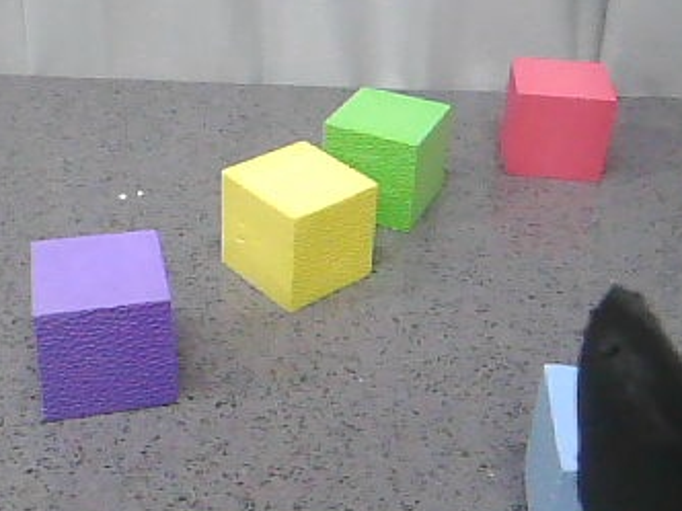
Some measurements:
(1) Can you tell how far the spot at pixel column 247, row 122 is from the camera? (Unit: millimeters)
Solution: The depth of the spot at pixel column 247, row 122 is 725 millimeters.
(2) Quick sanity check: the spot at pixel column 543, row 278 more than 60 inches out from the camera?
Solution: no
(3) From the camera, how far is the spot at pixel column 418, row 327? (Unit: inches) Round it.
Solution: The spot at pixel column 418, row 327 is at a depth of 21 inches.
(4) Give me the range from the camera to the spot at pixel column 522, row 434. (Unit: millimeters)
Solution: In this image, the depth of the spot at pixel column 522, row 434 is roughly 470 millimeters.
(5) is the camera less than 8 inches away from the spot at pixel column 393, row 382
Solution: no
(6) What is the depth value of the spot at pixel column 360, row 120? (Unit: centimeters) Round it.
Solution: Measured from the camera, the spot at pixel column 360, row 120 is 60 centimeters away.
